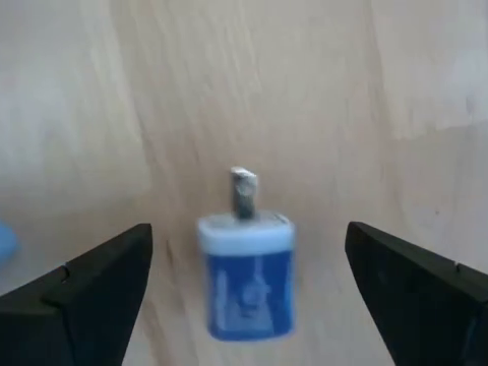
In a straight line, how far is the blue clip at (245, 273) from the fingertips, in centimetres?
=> 1.3 centimetres
